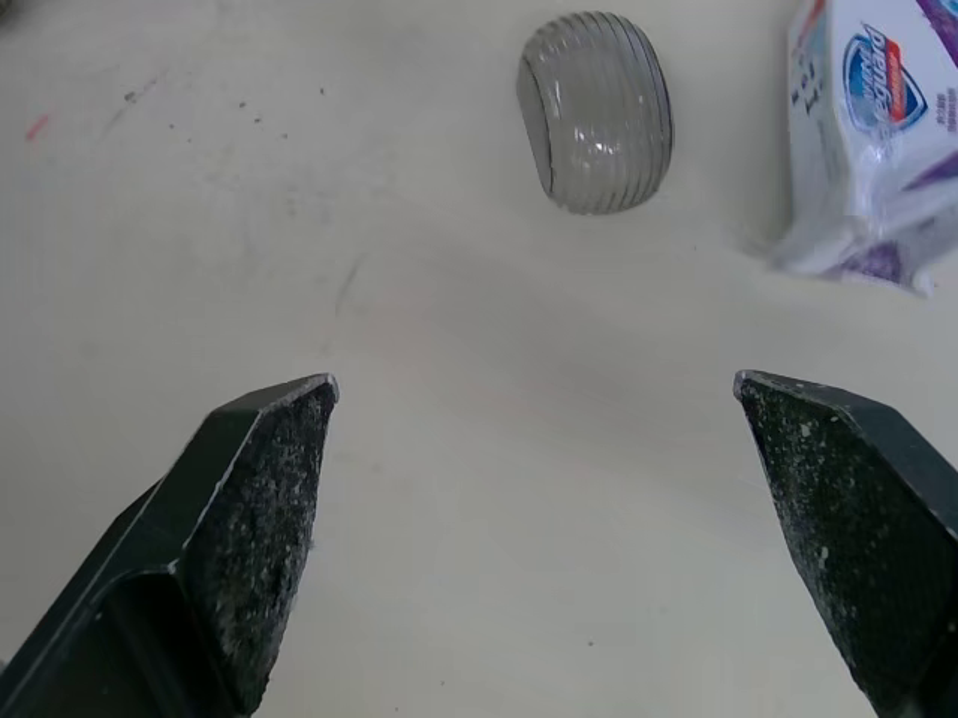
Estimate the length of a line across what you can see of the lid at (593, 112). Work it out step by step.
Real span ≈ 4.5 cm
Endpoints: (526, 131), (668, 93)
Apparent span = √((668 − 526)² + (131 − 93)²) = 147 px
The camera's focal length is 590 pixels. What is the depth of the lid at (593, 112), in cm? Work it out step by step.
Distance = focal length × real span / apparent span = 590 × 4.5 / 147 = 18.1 cm
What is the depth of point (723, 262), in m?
0.186
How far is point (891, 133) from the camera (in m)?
0.164
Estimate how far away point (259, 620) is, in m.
0.069
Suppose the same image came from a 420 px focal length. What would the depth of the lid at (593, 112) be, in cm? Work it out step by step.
Distance = focal length × real span / apparent span = 420 × 4.5 / 147 = 12.9 cm
